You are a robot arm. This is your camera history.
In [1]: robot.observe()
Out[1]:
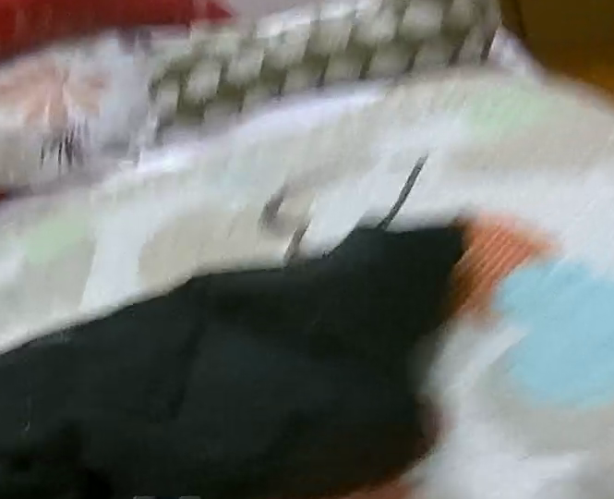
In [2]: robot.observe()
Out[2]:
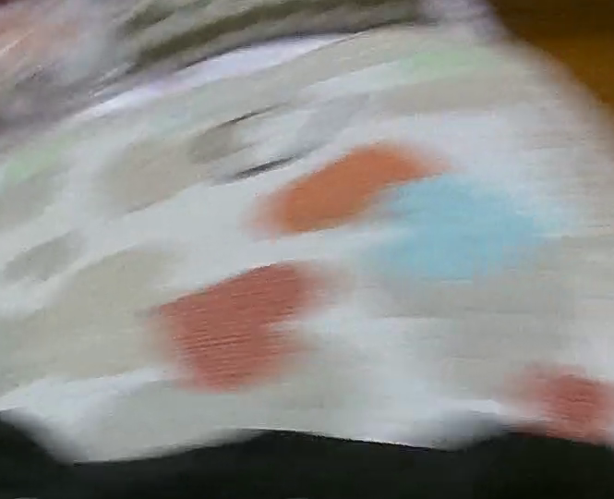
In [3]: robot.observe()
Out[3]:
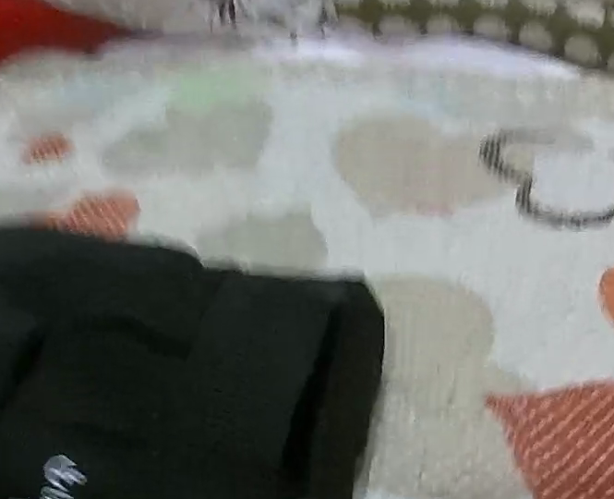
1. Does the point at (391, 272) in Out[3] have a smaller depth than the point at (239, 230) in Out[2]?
yes
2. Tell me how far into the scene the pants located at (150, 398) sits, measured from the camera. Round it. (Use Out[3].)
16 cm
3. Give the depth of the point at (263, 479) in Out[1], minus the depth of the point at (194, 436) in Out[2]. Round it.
-4 cm
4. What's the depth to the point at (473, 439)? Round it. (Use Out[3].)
20 cm
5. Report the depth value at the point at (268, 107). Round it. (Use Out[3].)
43 cm
